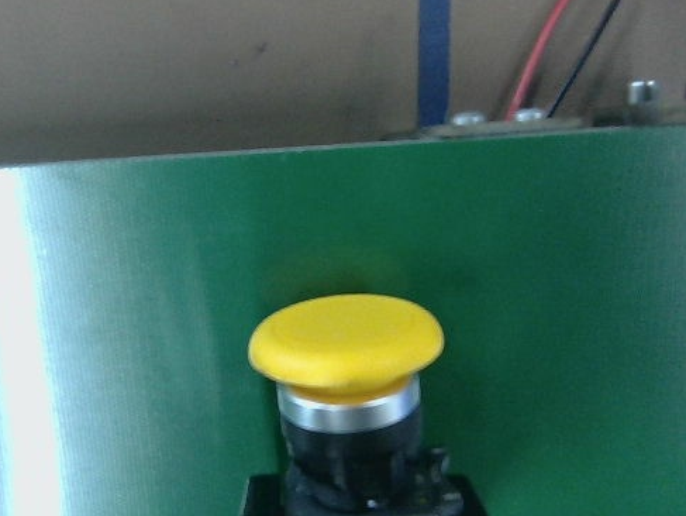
Operator: Which is closer to where the photo was taken from, the spot at pixel (620, 58) or the spot at pixel (85, 255)?
Robot: The spot at pixel (85, 255).
Operator: Which of the spot at pixel (482, 51) and the spot at pixel (106, 468) is at the front, depth-wise?
Robot: The spot at pixel (106, 468).
Operator: ok so the spot at pixel (533, 265) and the spot at pixel (362, 119), which one is further away from the camera in this shot
Robot: The spot at pixel (362, 119).
Operator: From this vantage point, how far off is the spot at pixel (323, 28)?
Robot: 8.4 in.
